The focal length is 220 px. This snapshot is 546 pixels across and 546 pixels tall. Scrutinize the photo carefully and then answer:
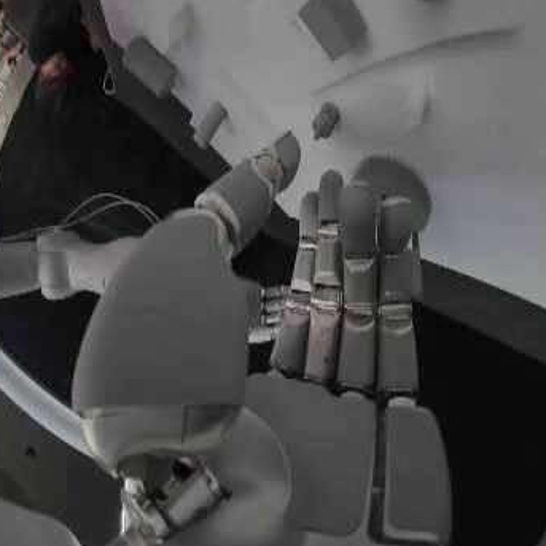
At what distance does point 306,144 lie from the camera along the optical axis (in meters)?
0.17

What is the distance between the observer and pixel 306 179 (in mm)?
228

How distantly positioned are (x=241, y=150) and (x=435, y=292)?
28.1 centimetres

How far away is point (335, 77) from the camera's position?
0.09 meters

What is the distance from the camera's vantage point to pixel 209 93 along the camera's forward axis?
0.547ft

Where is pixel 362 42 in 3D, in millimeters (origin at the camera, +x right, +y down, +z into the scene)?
(39, -77, 66)

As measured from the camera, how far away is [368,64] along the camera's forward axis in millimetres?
74

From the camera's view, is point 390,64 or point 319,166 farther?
point 319,166

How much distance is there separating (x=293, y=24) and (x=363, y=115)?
5.8cm

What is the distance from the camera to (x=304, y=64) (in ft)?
0.32

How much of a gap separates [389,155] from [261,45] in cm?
9.9

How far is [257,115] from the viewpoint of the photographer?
167 millimetres

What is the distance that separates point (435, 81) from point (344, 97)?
2.17 inches

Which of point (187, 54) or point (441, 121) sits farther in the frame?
point (187, 54)

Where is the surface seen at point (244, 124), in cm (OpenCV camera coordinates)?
(-2.6, -11.2, 18.4)

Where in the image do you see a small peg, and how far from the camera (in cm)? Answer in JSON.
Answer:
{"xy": [327, 118], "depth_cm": 11.9}

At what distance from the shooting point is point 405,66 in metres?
0.07

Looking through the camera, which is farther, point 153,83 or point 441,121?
point 153,83
